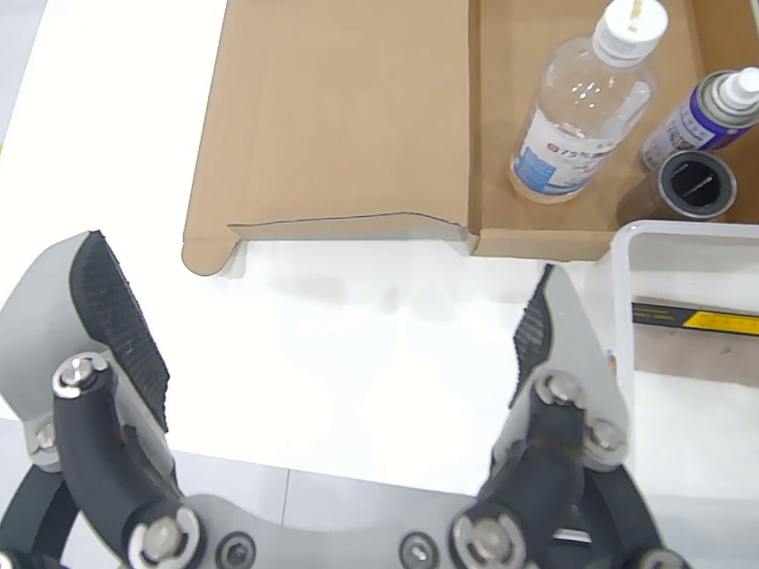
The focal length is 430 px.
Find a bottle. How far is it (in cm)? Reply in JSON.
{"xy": [598, 83], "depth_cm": 23.2}
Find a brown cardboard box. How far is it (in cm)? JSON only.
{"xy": [377, 76], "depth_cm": 38.1}
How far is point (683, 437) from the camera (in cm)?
31.1
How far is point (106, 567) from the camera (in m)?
1.081
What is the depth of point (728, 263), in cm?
32.3
